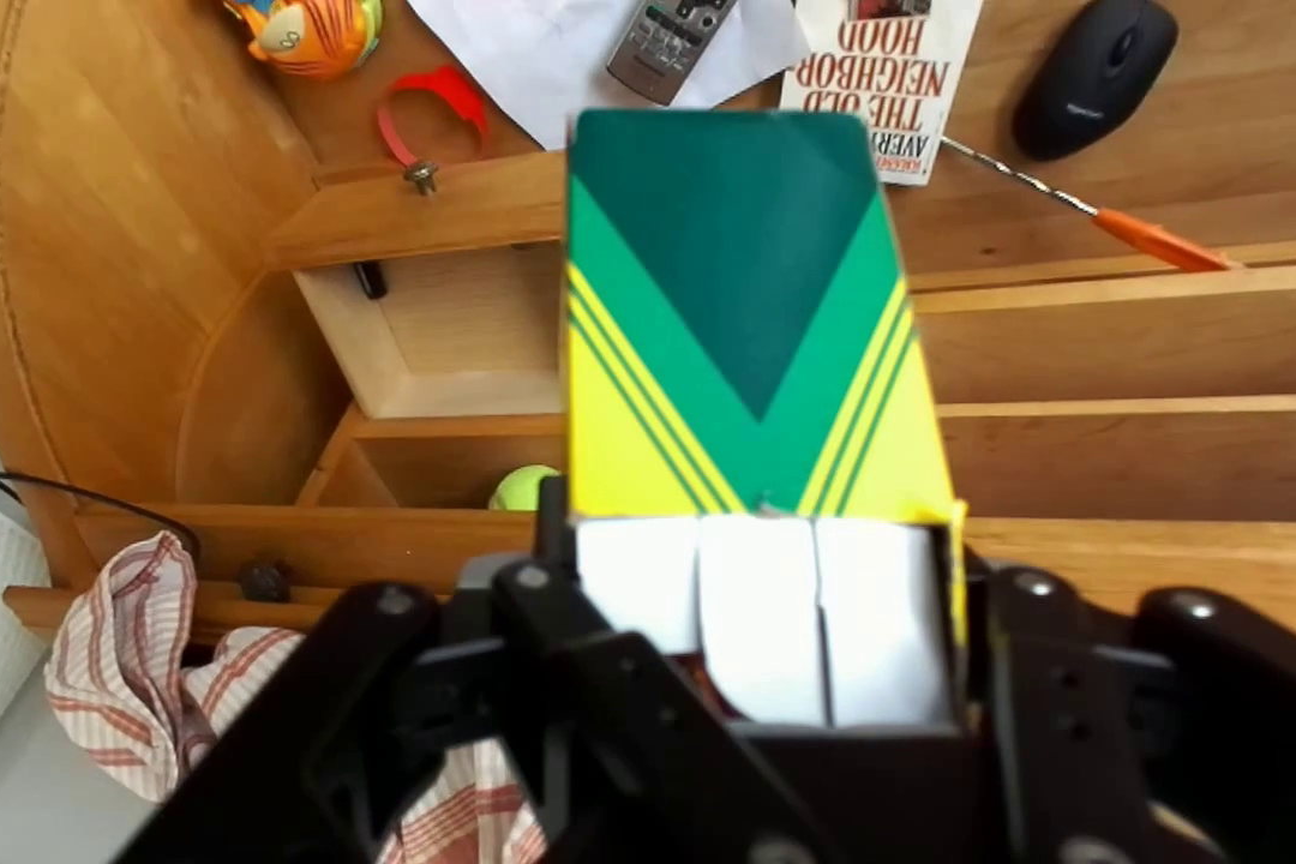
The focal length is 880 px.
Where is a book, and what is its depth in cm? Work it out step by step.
Position in the image: (882, 64)
Endpoints: (795, 67), (953, 95)
Span in pixels = sqrt((953 - 795)^2 + (95 - 67)^2) = 160 px
Real span: about 9.9 cm
Distance from the camera = focal length * real span / span in pixels = 880 * 9.9 / 160 = 54.5 cm
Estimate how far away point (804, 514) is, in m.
0.137
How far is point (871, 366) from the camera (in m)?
0.148
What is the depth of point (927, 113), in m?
0.562
